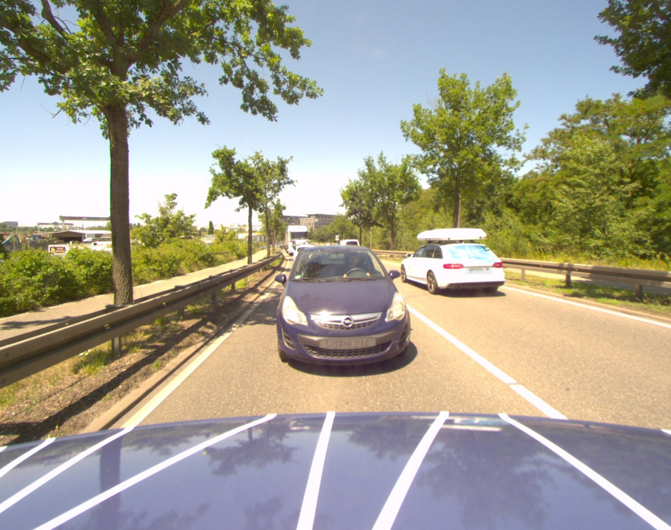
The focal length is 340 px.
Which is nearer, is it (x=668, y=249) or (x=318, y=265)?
(x=318, y=265)

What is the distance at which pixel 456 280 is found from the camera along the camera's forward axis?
7.66m

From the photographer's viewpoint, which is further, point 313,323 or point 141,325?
point 141,325

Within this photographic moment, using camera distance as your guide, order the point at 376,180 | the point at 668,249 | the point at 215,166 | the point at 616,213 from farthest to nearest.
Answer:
the point at 376,180
the point at 616,213
the point at 668,249
the point at 215,166

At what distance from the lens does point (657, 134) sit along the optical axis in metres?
20.6

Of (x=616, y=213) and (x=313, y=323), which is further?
(x=616, y=213)

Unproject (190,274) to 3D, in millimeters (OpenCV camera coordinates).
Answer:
(-7128, 458, 16413)

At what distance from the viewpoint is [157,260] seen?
13220 mm

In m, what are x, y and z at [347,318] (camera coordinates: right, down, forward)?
(0.12, 0.59, 3.81)

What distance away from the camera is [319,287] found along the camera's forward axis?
6024 mm

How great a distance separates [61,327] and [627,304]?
11635mm

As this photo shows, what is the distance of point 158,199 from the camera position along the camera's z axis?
883 inches

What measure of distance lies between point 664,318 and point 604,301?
1763mm

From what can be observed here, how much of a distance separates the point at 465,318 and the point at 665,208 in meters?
19.0

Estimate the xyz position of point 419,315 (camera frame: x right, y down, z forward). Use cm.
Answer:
(180, 108, 738)

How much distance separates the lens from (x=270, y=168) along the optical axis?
93.0 feet

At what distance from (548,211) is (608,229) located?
34.9 ft

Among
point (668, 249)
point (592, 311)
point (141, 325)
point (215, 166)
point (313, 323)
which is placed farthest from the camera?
point (668, 249)

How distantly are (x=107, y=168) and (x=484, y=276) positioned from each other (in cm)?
718

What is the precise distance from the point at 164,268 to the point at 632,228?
873 inches

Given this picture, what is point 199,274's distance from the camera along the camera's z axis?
55.3 ft

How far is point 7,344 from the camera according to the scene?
5284mm

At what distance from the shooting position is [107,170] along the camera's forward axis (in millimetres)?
5053
